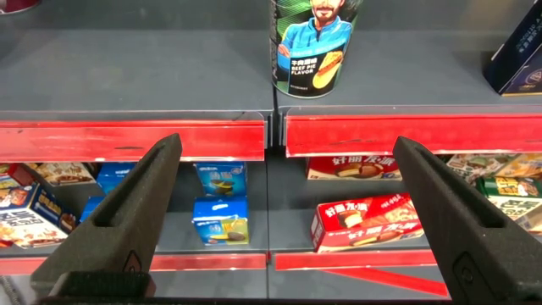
<question>how much further back is pixel column 408, row 244 compared to pixel column 272, row 130</question>
<answer>Roughly 269 millimetres.</answer>
<question>Estimate depth: pixel column 133, row 19.</question>
<answer>The depth is 343 millimetres.</answer>
<question>Looking at this photo, what's the depth of pixel column 209, row 180?</question>
<answer>Estimated at 523 millimetres.</answer>
<question>How far does pixel column 511, row 230 lie from the point of view of this shot?</question>
<answer>75 millimetres.</answer>
<question>Work out how far pixel column 152, row 136 is from the camera's viewpoint.</question>
<answer>It's about 251 millimetres away.</answer>
<question>What distance is pixel column 517, row 108 from the camera at?</question>
<answer>Roughly 244 millimetres from the viewpoint.</answer>
